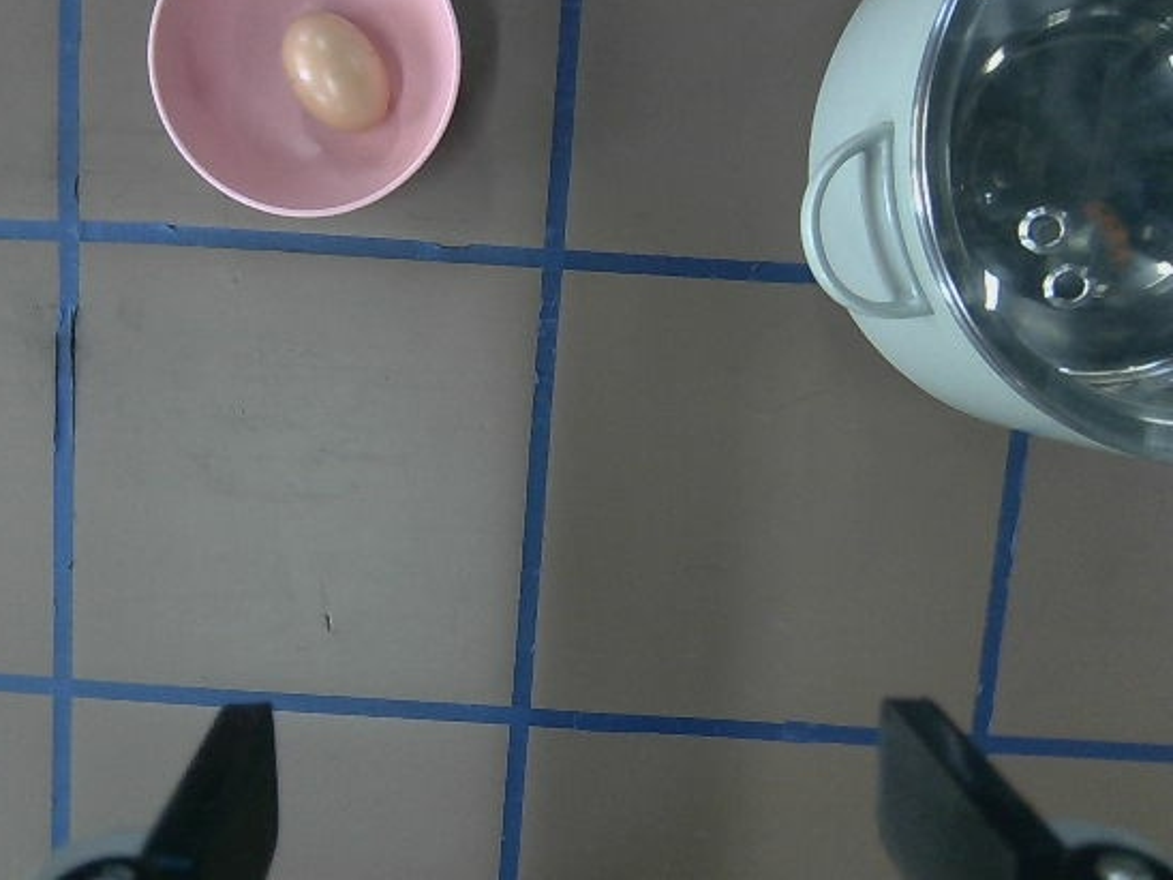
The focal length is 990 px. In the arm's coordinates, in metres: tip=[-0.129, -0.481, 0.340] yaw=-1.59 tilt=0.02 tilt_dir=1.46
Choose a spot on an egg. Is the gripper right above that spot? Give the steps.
Egg: at (334, 67)
Going straight down, the gripper lands at: (530, 413)
Error right in the picture: about -0.091 m
Error up in the picture: about 0.166 m
Picture right, in the arm's axes = (cos(yaw), sin(yaw)) = (cos(-1.59), sin(-1.59)) = (-0.019, -1.000)
Picture up, in the arm's axes = (-sin(yaw), cos(yaw)) = (1.000, -0.019)
Move = error right * picture right + error up * picture up = -0.091 * (-0.019, -1.000) + 0.166 * (1.000, -0.019) = (0.168, 0.088) m
New position = tip + move = (-0.129, -0.481) + (0.168, 0.088) = (0.039, -0.393) m
Length of the move = sqrt(0.168^2 + 0.088^2) = 0.190 m
Lined up (within 0.02 m)? 0.190 >= 0.02, so no
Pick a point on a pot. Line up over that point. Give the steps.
Pot: at (895, 133)
Going straight down, the gripper lands at: (530, 413)
Error right in the picture: about 0.130 m
Error up in the picture: about 0.121 m
Picture right, in the arm's axes = (cos(yaw), sin(yaw)) = (cos(-1.59), sin(-1.59)) = (-0.019, -1.000)
Picture up, in the arm's axes = (-sin(yaw), cos(yaw)) = (1.000, -0.019)
Move = error right * picture right + error up * picture up = 0.130 * (-0.019, -1.000) + 0.121 * (1.000, -0.019) = (0.119, -0.132) m
New position = tip + move = (-0.129, -0.481) + (0.119, -0.132) = (-0.010, -0.613) m
Length of the move = sqrt(0.119^2 + (-0.132)^2) = 0.178 m
Lined up to begin with (within 0.02 m)? 0.178 >= 0.02, so no
